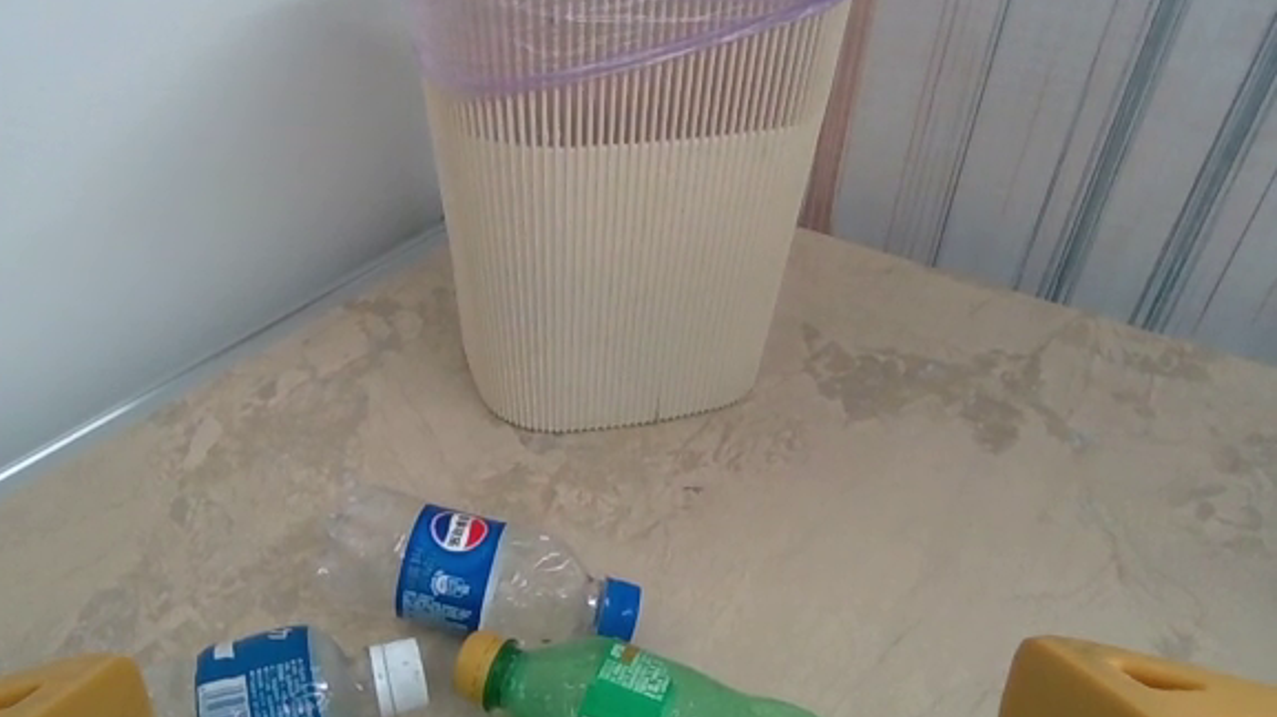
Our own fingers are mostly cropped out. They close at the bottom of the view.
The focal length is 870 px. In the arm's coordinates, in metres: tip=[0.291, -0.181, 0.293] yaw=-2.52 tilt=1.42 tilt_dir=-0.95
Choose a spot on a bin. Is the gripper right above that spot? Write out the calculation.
Bin: at (629, 74)
Where the gripper would land: below the picture
Error right in the picture: about 0.029 m
Error up in the picture: about 0.360 m
Picture right, in the arm's axes = (cos(yaw), sin(yaw)) = (cos(-2.52), sin(-2.52)) = (-0.813, -0.582)
Picture up, in the arm's axes = (-sin(yaw), cos(yaw)) = (0.582, -0.813)
Move = error right * picture right + error up * picture up = 0.029 * (-0.813, -0.582) + 0.360 * (0.582, -0.813) = (0.186, -0.310) m
Goal = tip + move = (0.291, -0.181) + (0.186, -0.310) = (0.477, -0.491) m
Distance to move = sqrt(0.186^2 + (-0.310)^2) = 0.362 m
Lined up (within 0.02 m)? 0.362 >= 0.02, so no
